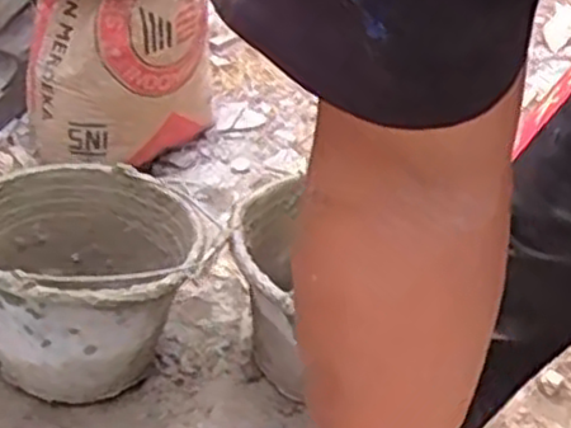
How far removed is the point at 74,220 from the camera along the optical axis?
1.271m

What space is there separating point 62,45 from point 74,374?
539mm

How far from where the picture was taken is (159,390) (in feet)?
3.919

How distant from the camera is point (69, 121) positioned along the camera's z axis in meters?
1.455

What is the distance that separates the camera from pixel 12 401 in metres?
1.178

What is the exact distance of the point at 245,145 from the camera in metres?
1.600

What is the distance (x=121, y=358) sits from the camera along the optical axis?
3.713ft

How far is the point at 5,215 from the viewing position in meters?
1.208

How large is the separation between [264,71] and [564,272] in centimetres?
117.8

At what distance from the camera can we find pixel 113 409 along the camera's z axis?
117.3 centimetres

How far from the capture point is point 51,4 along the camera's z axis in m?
1.341

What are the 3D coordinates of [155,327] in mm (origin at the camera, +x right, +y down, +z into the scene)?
(-166, 144, 1149)

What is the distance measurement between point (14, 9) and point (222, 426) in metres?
1.074

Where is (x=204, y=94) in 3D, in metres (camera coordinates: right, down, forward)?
(-0.149, -0.221, 1.643)

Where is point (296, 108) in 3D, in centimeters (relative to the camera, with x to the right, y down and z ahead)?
(2.1, -19.7, 165.9)
